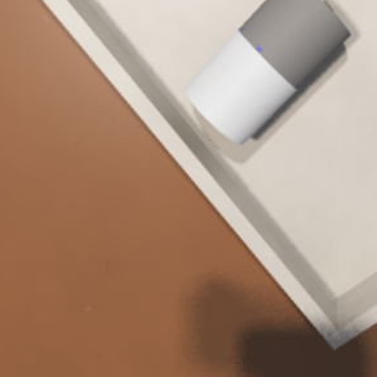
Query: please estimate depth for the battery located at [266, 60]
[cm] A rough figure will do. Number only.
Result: 21
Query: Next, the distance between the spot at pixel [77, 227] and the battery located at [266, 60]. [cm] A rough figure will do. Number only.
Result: 13
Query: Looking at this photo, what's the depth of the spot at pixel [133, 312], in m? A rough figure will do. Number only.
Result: 0.29
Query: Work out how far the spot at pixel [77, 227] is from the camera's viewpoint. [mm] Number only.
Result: 280
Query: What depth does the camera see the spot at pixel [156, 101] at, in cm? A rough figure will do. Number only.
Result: 24
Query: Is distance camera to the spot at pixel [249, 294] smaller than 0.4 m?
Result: Yes
